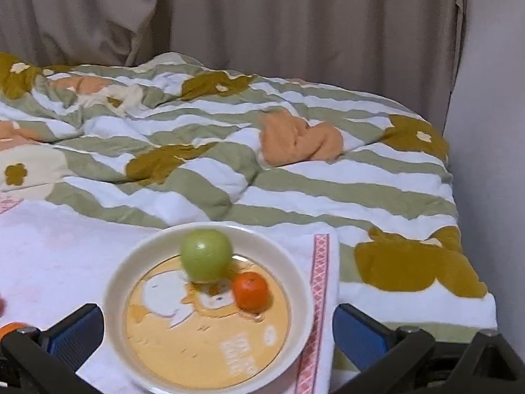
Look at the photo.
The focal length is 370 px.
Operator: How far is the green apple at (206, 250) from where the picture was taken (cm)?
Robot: 36.0 centimetres.
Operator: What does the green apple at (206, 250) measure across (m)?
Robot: 0.052 metres.
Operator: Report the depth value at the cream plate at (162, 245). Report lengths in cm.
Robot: 40.0 centimetres.
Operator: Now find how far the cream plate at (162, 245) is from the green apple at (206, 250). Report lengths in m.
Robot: 0.063 metres.
